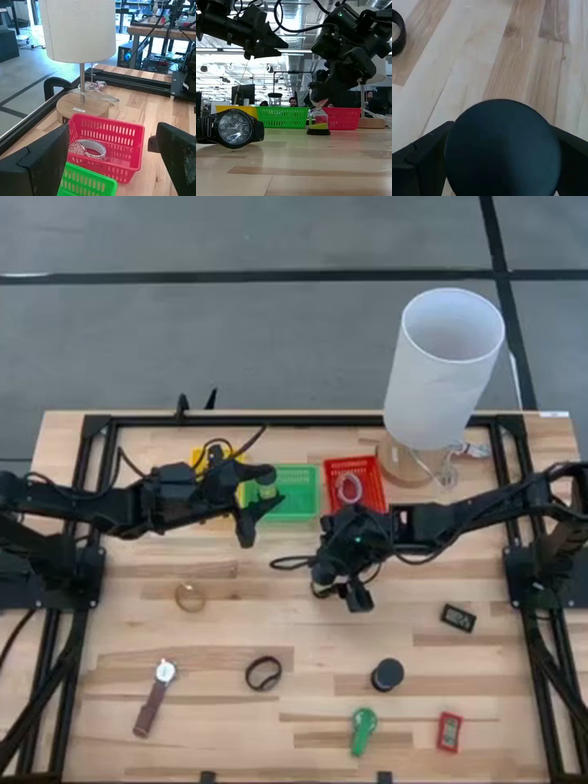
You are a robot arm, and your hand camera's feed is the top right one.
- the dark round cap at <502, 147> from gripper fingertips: 1.6 inches
